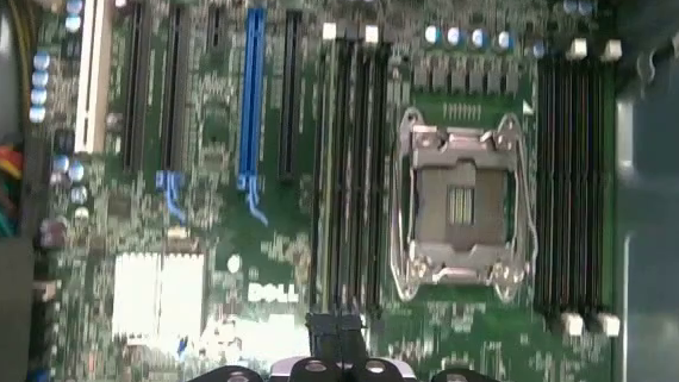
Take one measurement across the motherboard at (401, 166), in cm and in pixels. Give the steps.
Real size ≈ 30.2 cm
Edge pixels: (50, 176), (611, 161)
Apparent size = sqrt((611 - 50)^2 + (176 - 161)^2) = 561 px
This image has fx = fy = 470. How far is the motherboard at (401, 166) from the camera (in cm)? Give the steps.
Distance = focal length * real size / apparent size = 470 * 30.2 / 561 = 25.3 cm
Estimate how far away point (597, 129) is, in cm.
26.3
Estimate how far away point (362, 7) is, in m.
0.260
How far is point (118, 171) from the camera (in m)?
0.246
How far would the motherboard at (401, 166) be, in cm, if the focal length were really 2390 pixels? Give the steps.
Distance = focal length * real size / apparent size = 2390 * 30.2 / 561 = 128.7 cm
